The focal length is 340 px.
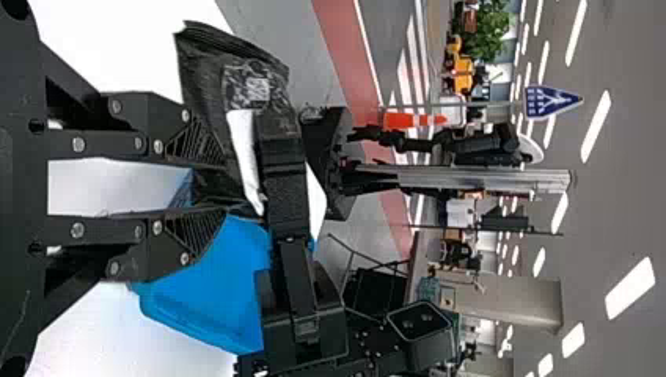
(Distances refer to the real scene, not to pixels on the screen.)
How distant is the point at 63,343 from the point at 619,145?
537.3 centimetres

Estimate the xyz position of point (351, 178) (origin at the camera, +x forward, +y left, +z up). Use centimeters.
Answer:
(208.5, -10.8, 5.4)

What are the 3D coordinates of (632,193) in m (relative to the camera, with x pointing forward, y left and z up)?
(3.769, -3.345, -0.077)

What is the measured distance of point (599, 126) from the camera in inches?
184.13

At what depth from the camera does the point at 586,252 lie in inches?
195.35

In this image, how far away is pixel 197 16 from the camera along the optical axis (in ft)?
1.56

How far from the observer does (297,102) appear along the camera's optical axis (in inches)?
89.04

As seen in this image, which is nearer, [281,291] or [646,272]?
[281,291]

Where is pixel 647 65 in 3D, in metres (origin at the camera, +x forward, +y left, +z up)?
(3.569, -3.325, 1.292)

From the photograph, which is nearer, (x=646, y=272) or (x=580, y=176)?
(x=646, y=272)

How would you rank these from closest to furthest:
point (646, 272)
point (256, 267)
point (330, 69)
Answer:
point (256, 267) < point (330, 69) < point (646, 272)

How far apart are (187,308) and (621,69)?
5522mm

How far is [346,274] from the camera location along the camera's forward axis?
10.328ft

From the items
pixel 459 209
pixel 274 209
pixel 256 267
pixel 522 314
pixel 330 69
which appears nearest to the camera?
pixel 274 209

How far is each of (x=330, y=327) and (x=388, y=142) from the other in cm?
178.8

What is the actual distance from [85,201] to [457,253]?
32.567ft

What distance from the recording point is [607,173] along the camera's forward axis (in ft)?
14.54

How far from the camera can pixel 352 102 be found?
10.550 ft

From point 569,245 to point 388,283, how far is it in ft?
14.55

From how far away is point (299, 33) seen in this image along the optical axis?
223.9 centimetres

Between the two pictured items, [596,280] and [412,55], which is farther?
[412,55]

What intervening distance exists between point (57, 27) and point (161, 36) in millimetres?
119

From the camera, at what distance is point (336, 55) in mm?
2812
